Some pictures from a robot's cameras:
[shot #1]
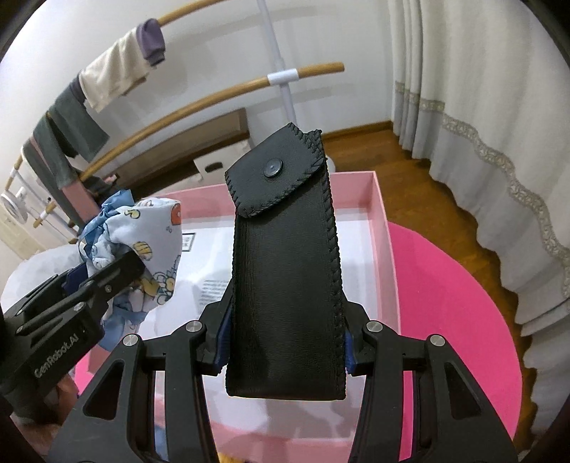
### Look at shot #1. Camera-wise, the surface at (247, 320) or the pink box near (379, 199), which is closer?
The surface at (247, 320)

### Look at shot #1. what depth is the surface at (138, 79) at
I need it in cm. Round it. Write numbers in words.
Sixty-two centimetres

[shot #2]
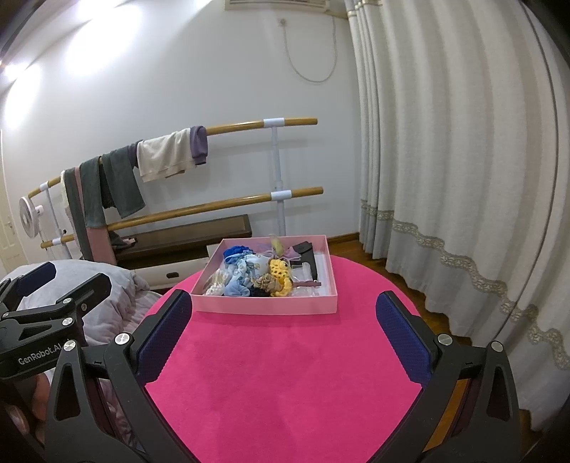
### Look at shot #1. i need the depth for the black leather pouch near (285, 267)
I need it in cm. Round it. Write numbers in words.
Ten centimetres

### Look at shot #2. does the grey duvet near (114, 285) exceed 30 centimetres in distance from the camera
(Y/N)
Y

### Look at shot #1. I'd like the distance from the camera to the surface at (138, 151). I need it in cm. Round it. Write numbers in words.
One hundred seventeen centimetres

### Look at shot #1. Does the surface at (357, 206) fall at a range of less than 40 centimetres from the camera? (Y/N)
Y

